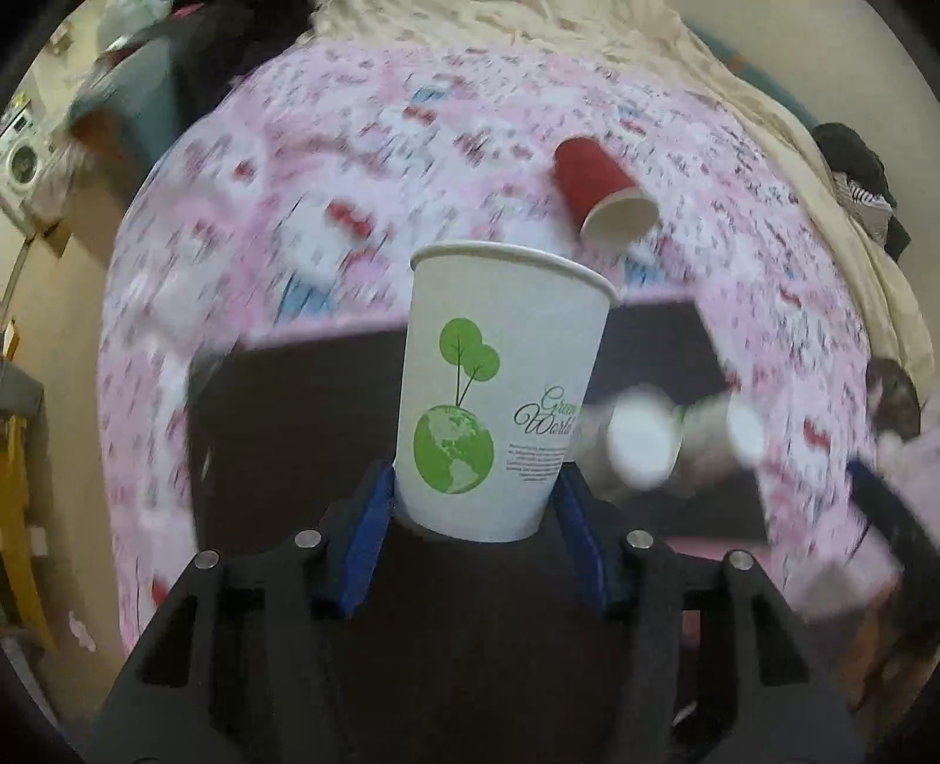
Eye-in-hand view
How much is the width of the white cup at column 504, row 322? Round it. Write numbers in words.
Answer: Two inches.
